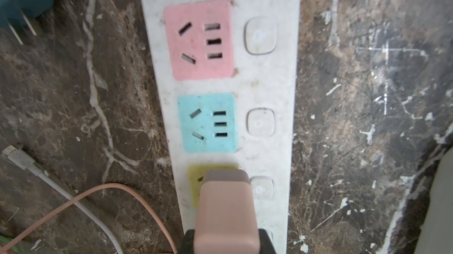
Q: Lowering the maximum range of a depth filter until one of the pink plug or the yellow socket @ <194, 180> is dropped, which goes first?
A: The yellow socket
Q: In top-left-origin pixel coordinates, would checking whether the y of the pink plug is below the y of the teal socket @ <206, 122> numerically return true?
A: No
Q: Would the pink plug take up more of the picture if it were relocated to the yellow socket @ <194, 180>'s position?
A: No
